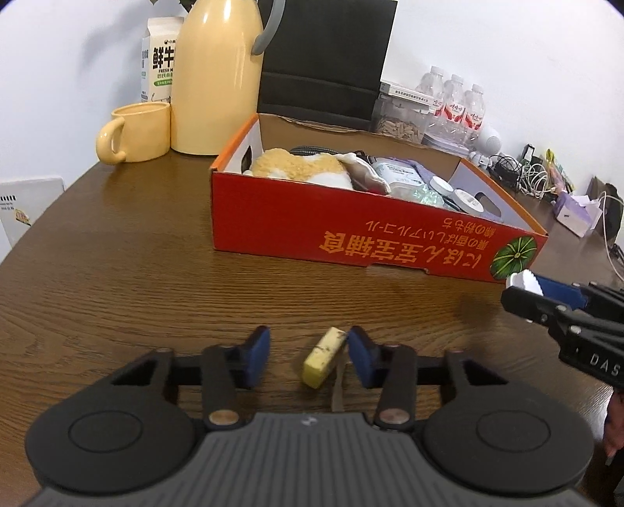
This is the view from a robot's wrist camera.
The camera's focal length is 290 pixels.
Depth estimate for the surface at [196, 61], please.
~30.8 cm
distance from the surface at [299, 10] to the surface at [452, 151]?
~42.8 cm
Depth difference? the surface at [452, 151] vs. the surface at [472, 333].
~34.2 cm
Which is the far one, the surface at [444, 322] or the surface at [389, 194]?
the surface at [389, 194]
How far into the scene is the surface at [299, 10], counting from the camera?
~38.3 cm
